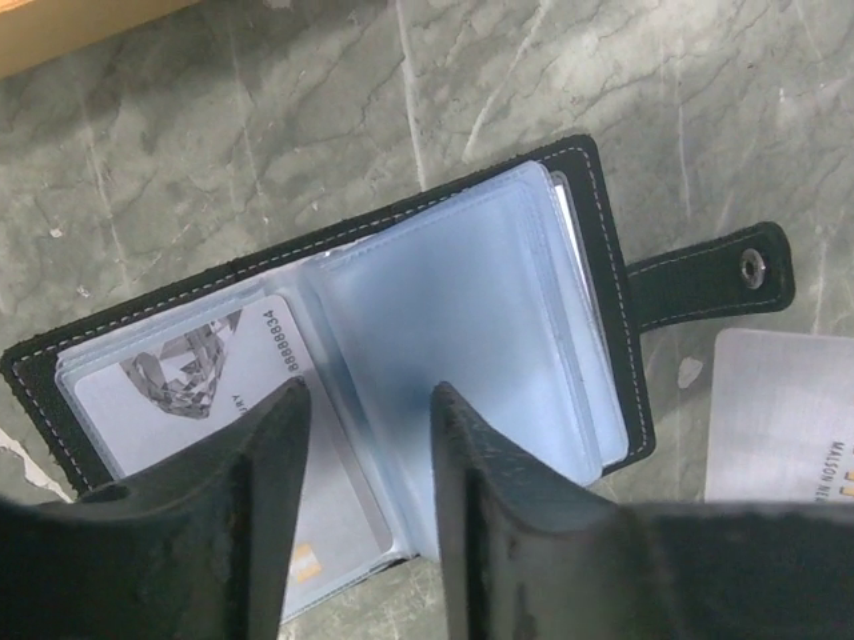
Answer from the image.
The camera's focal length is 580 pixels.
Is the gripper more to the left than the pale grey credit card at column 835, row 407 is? yes
